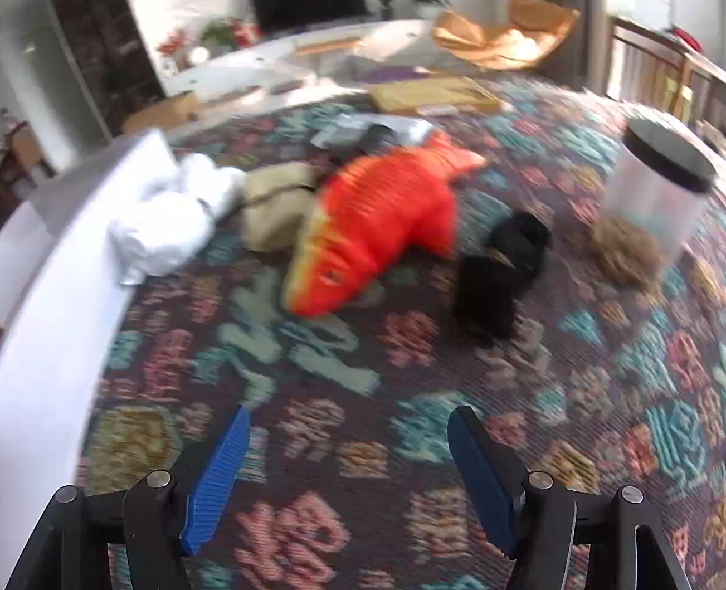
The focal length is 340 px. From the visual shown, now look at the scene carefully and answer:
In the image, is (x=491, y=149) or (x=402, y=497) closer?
(x=402, y=497)

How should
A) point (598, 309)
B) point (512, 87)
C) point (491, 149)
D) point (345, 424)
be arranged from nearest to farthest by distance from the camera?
1. point (345, 424)
2. point (598, 309)
3. point (491, 149)
4. point (512, 87)

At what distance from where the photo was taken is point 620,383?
17.0cm

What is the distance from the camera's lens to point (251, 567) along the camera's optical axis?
0.13 m

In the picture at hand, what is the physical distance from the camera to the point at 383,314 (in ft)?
0.75

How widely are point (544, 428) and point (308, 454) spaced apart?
133 millimetres

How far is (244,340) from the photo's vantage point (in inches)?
8.99

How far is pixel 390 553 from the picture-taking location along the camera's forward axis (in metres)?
0.13

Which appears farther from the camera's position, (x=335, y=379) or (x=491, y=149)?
(x=491, y=149)

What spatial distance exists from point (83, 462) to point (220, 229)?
0.810 ft

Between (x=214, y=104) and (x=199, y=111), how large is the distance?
12.5 centimetres

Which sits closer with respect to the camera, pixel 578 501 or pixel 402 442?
pixel 578 501

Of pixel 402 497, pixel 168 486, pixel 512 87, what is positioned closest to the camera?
pixel 168 486

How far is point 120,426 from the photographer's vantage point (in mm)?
192

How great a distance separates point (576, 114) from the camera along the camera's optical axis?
41.9 centimetres

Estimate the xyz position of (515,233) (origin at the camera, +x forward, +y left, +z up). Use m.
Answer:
(0.217, -0.104, 0.043)

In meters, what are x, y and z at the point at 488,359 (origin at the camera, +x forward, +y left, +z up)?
(0.197, -0.076, -0.038)

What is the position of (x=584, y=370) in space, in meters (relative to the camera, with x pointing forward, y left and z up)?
(0.181, -0.140, -0.045)

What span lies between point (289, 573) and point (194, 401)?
4.96 inches

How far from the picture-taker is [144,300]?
0.885 feet

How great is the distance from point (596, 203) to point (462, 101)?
0.809 ft

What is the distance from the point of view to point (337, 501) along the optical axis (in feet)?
0.51

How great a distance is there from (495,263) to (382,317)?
0.08 m
